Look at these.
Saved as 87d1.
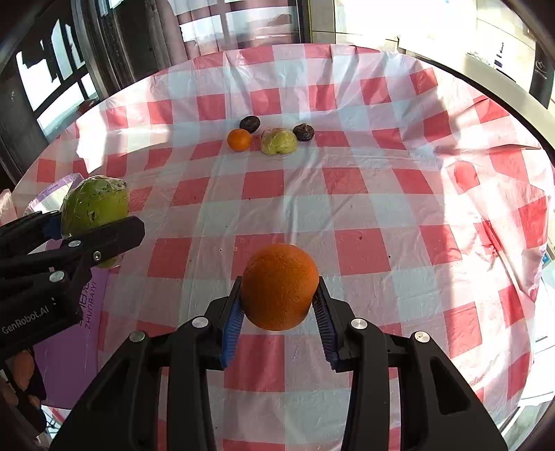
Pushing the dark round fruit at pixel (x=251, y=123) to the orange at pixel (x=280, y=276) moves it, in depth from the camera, closer
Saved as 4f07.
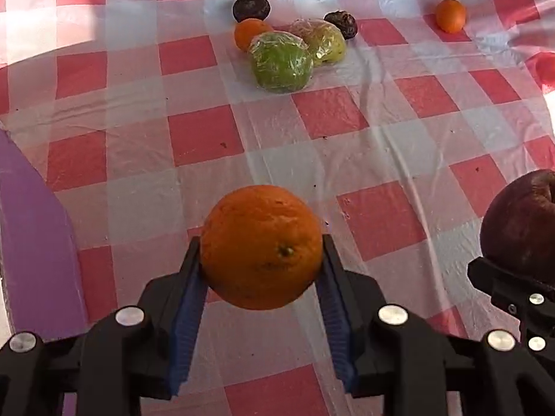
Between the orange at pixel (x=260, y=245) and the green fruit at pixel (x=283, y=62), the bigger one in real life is the green fruit.
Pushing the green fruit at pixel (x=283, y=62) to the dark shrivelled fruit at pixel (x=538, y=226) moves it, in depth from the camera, closer
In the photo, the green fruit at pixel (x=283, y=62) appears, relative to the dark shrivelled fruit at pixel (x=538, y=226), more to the left.
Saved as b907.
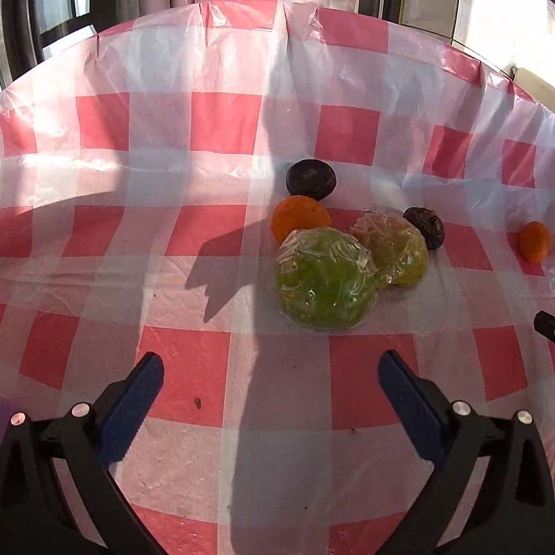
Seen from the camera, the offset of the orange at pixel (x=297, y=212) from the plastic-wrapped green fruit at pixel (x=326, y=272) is 1.0 cm left, 3.8 cm up and 3.6 cm forward.
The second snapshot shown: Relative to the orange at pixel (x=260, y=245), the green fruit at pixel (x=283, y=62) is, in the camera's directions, 1.8 cm right, 10.6 cm up and 21.4 cm forward.
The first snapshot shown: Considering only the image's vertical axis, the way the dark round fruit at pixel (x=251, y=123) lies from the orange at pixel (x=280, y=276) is up.
